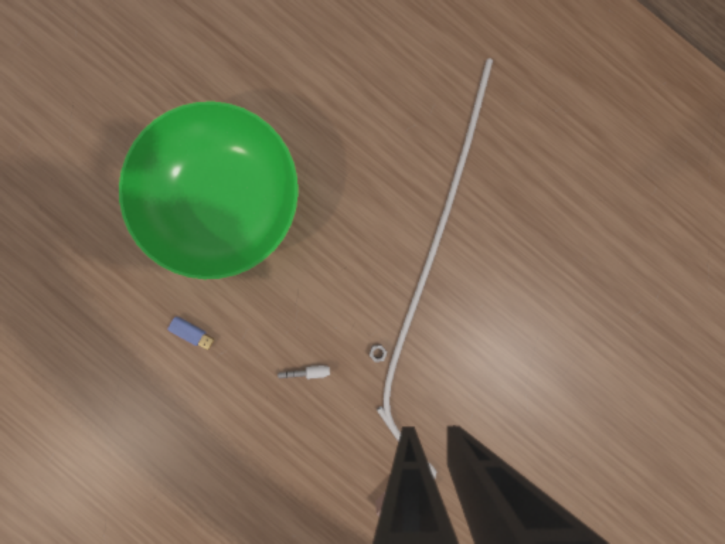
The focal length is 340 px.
The plug @ (307, 373) sits 34 cm from the camera.
The bowl @ (208, 190) sits 35 cm from the camera.
In this image, the depth of point (96, 128) is roughly 36 cm.
From the viewpoint of this photo, the nut @ (374, 357) is 35 cm away.
The distance between the camera and the USB stick @ (190, 333) comes out to 35 cm.
distance from point (96, 128) to the nut @ (374, 357) is roughly 38 cm
